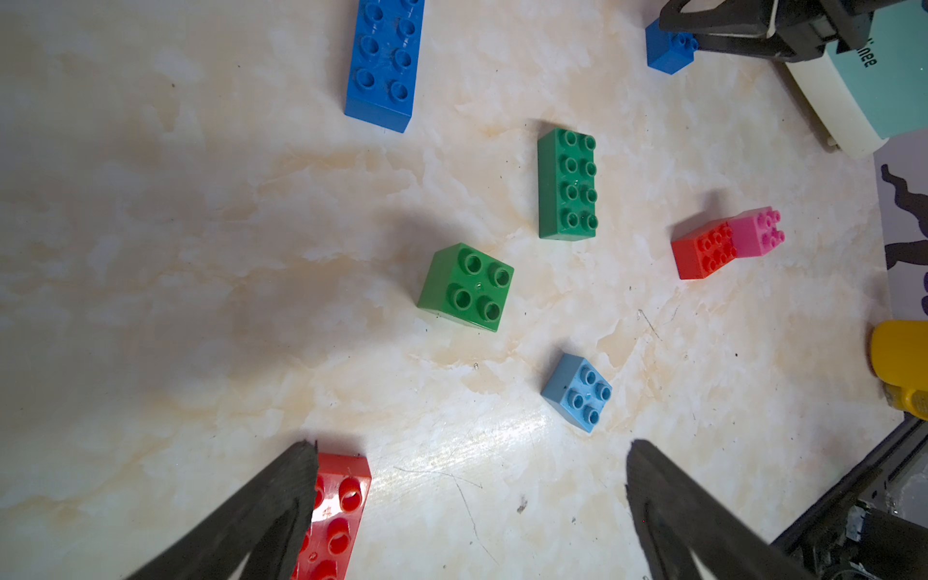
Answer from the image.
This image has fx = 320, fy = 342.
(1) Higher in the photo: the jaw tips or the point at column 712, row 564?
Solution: The jaw tips
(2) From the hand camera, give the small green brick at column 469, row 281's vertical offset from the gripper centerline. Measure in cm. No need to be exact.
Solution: 2 up
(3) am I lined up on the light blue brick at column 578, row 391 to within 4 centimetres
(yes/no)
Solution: No
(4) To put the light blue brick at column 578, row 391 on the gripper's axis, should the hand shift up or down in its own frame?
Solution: down
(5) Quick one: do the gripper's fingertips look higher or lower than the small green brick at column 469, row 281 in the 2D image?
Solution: Lower
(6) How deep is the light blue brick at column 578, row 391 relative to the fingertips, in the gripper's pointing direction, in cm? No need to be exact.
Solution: 8
